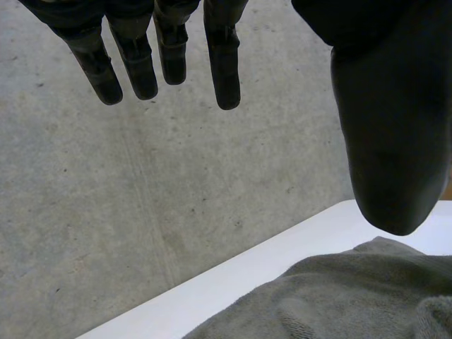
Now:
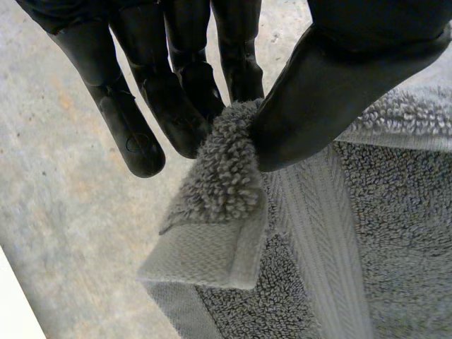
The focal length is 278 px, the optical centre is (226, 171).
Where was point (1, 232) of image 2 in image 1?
out of view
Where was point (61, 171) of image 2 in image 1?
out of view
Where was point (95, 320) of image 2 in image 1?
out of view
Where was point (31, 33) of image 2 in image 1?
out of view
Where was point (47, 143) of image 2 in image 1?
out of view
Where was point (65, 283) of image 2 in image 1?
out of view
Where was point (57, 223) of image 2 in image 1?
out of view
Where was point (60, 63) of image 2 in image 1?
out of view
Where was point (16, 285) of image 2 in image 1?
out of view
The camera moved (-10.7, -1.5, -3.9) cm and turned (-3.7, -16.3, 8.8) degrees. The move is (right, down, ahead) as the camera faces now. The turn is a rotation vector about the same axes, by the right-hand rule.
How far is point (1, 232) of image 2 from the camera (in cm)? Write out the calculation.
Match in image 1: out of view, so can't triangulate
Depth ≈ 54.6 cm
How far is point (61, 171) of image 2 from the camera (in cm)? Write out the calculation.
Match in image 1: out of view, so can't triangulate
Depth ≈ 57.7 cm
